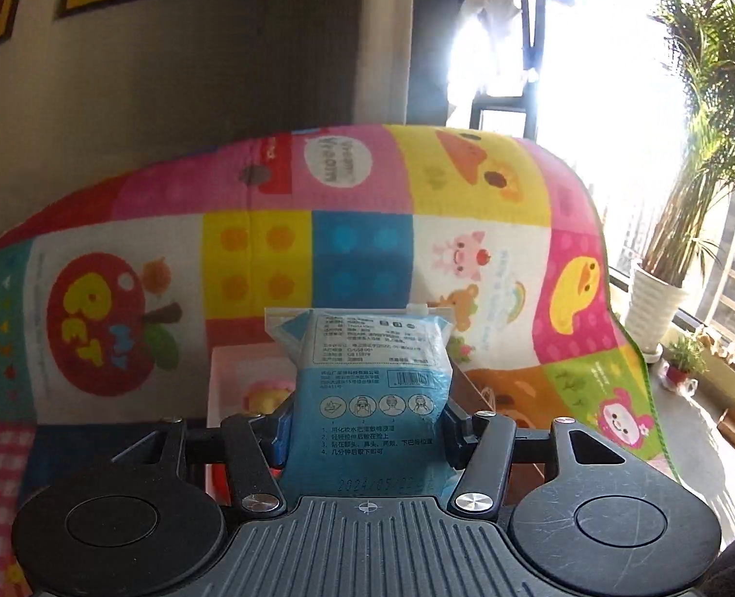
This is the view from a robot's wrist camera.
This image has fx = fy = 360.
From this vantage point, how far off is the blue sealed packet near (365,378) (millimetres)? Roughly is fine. 126
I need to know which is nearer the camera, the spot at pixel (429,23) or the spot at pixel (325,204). spot at pixel (325,204)
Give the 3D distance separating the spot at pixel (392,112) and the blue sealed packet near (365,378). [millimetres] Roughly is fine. 537
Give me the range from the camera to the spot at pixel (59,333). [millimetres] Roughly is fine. 243
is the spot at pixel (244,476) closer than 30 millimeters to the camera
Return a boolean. false
